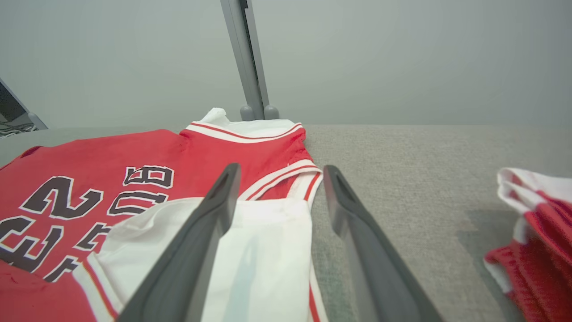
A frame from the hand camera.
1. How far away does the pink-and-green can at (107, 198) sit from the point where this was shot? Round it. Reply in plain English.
I'd need a view that shows the pink-and-green can, and this one doesn't.
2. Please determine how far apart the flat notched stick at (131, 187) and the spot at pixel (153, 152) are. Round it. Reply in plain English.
I can't find the flat notched stick in this picture.
3. Is there a grey metal post in view? Answer yes or no.
Yes
